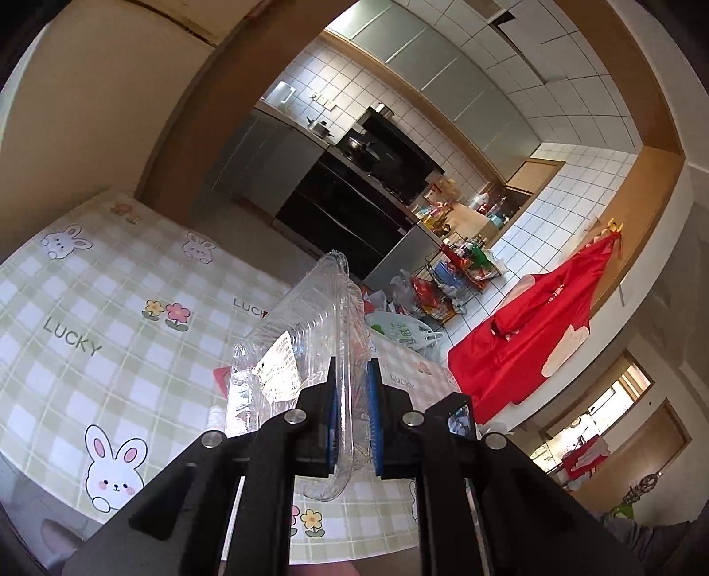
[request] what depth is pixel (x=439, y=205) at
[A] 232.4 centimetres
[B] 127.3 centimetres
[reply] [A] 232.4 centimetres
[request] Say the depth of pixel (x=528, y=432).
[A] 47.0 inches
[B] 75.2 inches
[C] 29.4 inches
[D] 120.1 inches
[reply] [D] 120.1 inches
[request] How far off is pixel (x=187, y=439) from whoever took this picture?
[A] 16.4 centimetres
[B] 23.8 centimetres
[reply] [B] 23.8 centimetres
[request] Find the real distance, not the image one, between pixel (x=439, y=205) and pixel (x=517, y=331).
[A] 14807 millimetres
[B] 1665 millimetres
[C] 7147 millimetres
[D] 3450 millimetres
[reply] [B] 1665 millimetres
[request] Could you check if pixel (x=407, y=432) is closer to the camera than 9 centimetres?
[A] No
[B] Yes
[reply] [B] Yes
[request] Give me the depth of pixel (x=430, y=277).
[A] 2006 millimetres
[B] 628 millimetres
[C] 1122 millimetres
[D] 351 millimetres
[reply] [A] 2006 millimetres
